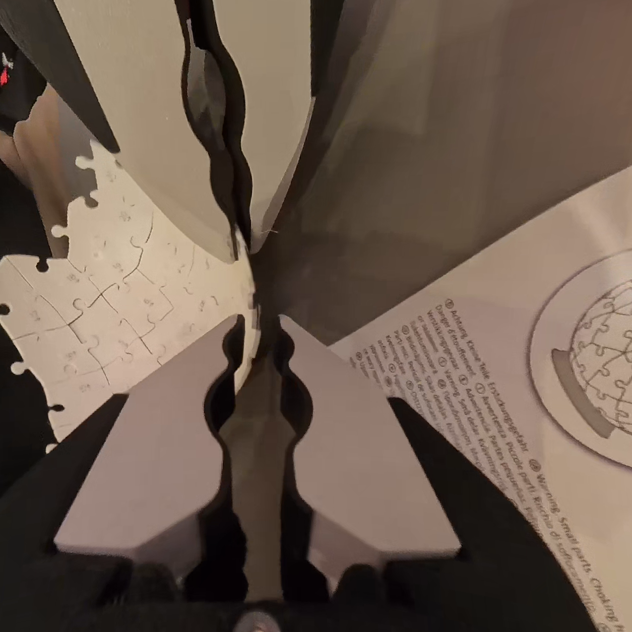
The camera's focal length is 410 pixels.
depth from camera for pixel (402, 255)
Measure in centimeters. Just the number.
14.3
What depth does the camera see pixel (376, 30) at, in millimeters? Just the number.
163
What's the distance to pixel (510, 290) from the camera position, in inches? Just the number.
4.8
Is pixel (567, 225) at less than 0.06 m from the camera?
No.
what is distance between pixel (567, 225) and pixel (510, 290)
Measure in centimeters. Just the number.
2.0
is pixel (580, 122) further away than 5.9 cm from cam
Yes.
